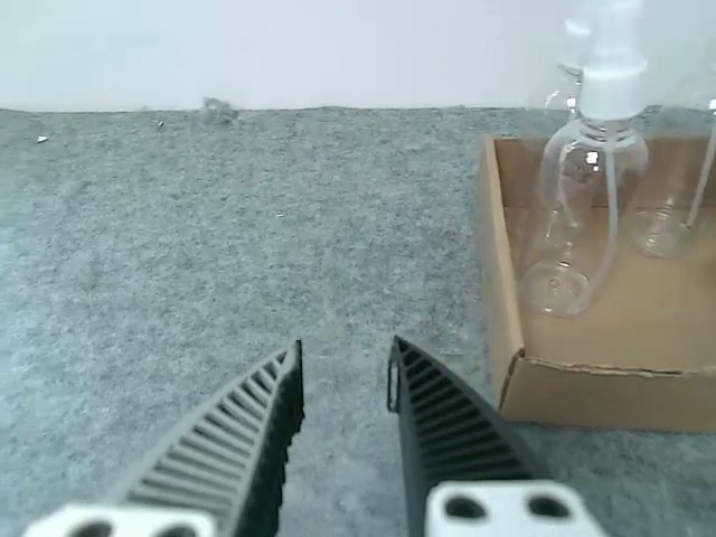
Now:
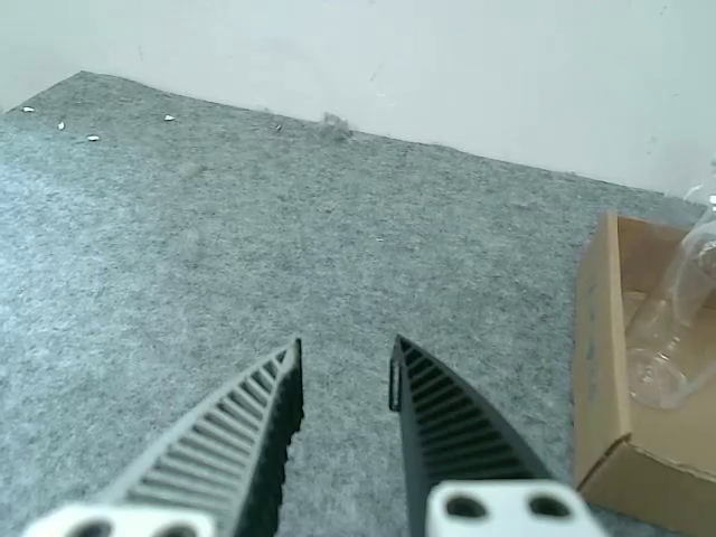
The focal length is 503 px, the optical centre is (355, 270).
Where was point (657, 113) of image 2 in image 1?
[524, 29]
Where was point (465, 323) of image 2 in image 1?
[375, 279]
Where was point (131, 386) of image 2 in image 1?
[42, 426]
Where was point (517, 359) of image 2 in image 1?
[429, 301]
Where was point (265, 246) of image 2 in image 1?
[164, 249]
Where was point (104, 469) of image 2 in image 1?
[28, 514]
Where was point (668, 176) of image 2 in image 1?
[550, 89]
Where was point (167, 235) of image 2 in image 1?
[57, 262]
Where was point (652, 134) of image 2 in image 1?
[526, 51]
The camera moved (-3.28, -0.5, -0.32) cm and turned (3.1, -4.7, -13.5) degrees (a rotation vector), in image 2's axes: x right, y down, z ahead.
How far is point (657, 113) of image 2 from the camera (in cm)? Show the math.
Same point in image 1: (524, 29)
Lens distortion: small
Corrected for the turn = (524, 29) rotated by (-3.1, 4.7, 13.5) degrees = (617, 105)
Parallax in x = 617 - 657 = -40 px
Pixels from centre = 617 - 355 = 262 px
Depth = (focal length * move right - pixels from centre * move ahead) / parallax = (503 * (-3.28) - 262 * (-0.32)) / (-40) = (-1649.84 - (-83.84)) / (-40) = -1566 / (-40) = 39.1 cm
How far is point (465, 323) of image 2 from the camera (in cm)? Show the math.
Same point in image 1: (375, 279)
Lens distortion: small
Corrected for the turn = (375, 279) rotated by (-3.1, 4.7, 13.5) degrees = (410, 316)
Parallax in x = 410 - 465 = -55 px
Pixels from centre = 410 - 355 = 55 px
Depth = (focal length * move right - pixels from centre * move ahead) / parallax = (503 * (-3.28) - 55 * (-0.32)) / (-55) = (-1649.84 - (-17.6)) / (-55) = -1632.24 / (-55) = 29.7 cm
